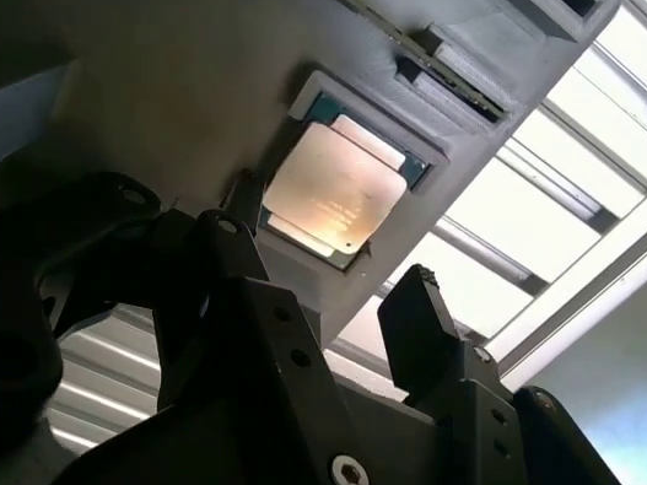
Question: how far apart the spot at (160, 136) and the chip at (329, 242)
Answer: 0.073 m.

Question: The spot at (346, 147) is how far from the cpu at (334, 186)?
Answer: 0.014 m.

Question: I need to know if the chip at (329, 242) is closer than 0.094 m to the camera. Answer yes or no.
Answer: No.

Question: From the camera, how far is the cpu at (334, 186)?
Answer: 0.173 m.

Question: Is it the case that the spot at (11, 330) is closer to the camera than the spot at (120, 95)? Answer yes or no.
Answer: Yes.

